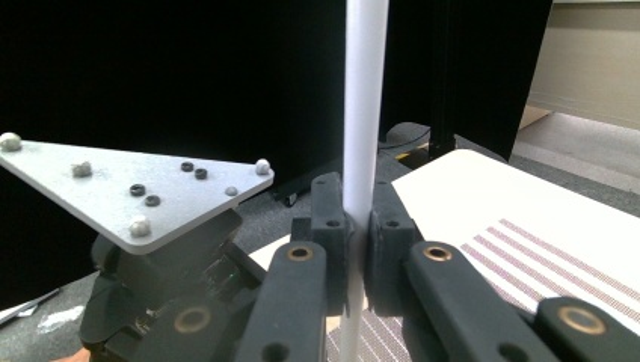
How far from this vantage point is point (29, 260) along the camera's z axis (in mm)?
1071

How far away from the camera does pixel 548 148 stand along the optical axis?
5.356ft

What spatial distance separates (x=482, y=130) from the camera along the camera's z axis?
140.5 centimetres

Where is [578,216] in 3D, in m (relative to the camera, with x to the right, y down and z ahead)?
(0.314, 0.044, 0.393)

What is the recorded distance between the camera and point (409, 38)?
1.441 m

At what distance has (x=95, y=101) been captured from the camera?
93.7 centimetres

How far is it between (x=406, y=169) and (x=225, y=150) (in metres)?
0.876

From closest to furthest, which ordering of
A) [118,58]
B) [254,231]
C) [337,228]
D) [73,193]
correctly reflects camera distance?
[337,228] → [73,193] → [118,58] → [254,231]

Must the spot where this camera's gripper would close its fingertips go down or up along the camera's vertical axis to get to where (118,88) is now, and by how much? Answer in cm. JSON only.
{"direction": "up", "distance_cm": 27.5}

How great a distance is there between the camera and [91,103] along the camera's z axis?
932mm

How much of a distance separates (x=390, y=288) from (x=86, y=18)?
42.59 inches

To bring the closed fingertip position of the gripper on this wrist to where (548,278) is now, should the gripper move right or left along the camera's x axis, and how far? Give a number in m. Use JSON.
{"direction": "right", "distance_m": 0.226}

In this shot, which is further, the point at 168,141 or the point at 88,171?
the point at 168,141

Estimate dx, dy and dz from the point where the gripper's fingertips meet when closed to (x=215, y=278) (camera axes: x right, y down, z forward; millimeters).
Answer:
(-58, 40, 42)

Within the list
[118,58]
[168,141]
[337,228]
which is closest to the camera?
[337,228]

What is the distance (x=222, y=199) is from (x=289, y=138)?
126.1 centimetres

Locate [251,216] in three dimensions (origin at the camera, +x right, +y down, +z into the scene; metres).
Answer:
(-0.328, 0.178, 1.590)

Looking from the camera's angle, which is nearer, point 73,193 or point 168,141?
point 73,193

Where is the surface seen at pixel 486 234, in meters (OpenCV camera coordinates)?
(0.203, 0.066, 0.394)

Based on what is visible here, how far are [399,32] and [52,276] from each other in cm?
163.3

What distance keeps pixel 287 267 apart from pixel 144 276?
9.1 cm

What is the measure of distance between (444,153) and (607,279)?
1.378 metres

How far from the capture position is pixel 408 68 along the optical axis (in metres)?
1.520

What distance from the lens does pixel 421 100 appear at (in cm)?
164.1

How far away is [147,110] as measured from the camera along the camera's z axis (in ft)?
3.373

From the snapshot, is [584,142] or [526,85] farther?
[584,142]

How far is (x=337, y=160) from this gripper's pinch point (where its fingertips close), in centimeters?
149.4
